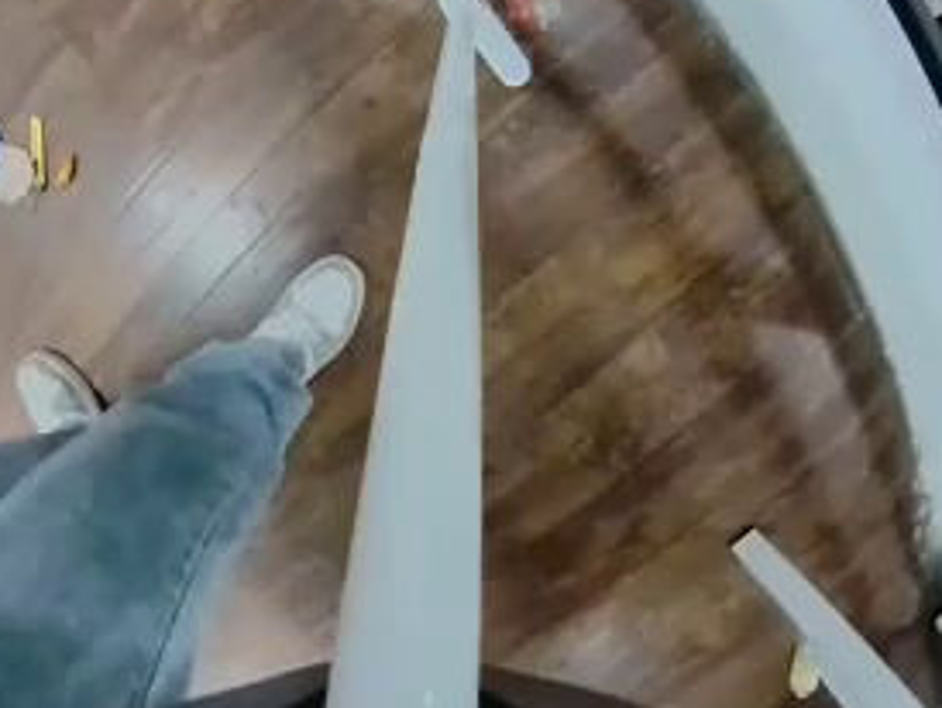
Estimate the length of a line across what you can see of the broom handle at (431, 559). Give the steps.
True span ≈ 2.5 cm
Edges: (348, 553), (478, 563)
Span in the image = √((478 - 348)² + (563 - 553)²) = 130 px
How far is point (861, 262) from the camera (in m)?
0.631
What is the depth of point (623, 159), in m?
0.602
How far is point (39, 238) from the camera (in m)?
0.627
